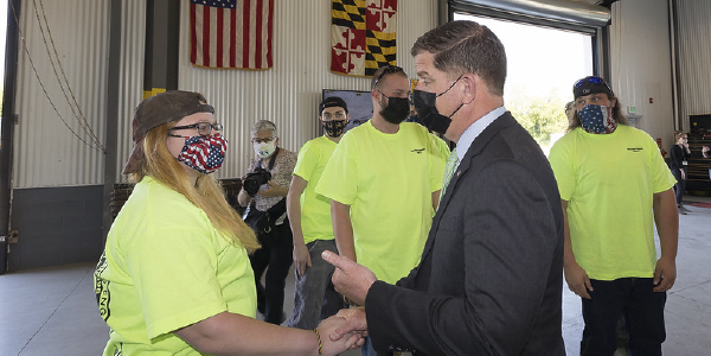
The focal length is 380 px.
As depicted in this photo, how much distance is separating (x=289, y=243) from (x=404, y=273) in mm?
1650

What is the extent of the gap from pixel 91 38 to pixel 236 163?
2765 mm

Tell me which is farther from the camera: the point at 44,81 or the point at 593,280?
the point at 44,81

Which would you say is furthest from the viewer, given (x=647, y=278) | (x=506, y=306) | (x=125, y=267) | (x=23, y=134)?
(x=23, y=134)

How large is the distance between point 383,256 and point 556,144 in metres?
1.28

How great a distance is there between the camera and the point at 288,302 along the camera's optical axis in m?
4.15

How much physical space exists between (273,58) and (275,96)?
0.69 metres

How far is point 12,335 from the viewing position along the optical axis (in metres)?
3.29

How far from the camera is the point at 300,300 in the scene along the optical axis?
2.57 metres

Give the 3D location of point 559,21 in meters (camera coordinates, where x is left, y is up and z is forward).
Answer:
(-5.41, 4.12, 9.99)

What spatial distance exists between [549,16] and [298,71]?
6433mm

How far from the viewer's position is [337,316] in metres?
1.29

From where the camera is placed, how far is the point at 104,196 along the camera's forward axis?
557cm

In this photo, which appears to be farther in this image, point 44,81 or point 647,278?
point 44,81

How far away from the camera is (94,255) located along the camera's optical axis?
5.77 meters

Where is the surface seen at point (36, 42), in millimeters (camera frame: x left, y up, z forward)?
(4454, 1892, 5266)

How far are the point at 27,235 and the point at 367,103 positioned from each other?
19.1 feet

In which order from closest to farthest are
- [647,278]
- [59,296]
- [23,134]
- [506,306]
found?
[506,306], [647,278], [59,296], [23,134]

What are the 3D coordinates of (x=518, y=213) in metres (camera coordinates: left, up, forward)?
(-0.36, -0.08, 0.84)

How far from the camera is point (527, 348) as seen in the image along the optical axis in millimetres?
969

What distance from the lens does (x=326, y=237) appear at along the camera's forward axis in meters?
2.67

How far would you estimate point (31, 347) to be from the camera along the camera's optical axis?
309cm

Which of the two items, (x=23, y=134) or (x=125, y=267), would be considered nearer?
(x=125, y=267)
